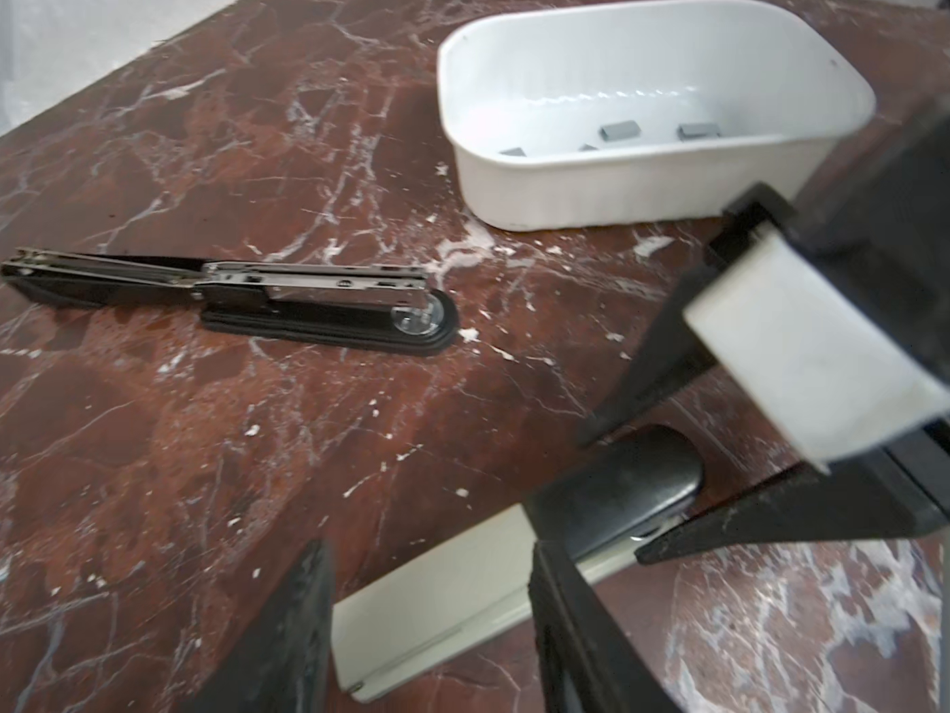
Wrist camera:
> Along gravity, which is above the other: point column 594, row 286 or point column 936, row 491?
point column 936, row 491
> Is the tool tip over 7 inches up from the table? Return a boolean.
false
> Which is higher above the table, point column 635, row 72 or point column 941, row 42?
point column 635, row 72
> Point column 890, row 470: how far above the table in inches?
4.0
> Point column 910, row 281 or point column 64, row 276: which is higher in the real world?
point column 910, row 281
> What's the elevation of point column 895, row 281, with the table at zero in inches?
6.7
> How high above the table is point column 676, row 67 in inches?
1.1
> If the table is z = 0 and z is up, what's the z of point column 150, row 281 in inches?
1.0
